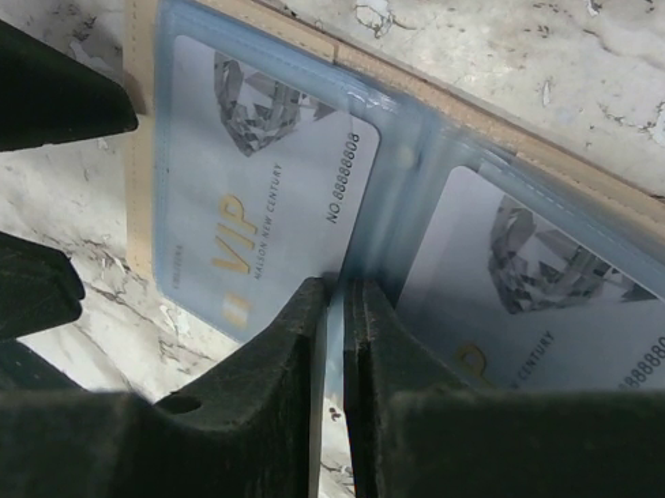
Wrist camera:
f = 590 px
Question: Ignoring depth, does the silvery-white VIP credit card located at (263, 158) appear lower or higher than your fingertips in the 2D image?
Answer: higher

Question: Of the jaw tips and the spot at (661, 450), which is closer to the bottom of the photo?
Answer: the spot at (661, 450)

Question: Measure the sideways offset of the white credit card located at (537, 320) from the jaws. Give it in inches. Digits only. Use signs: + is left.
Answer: -1.6

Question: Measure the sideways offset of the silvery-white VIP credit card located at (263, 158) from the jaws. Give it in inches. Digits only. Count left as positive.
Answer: 0.7

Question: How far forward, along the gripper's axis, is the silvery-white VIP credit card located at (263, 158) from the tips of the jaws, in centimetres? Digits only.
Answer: 2.1

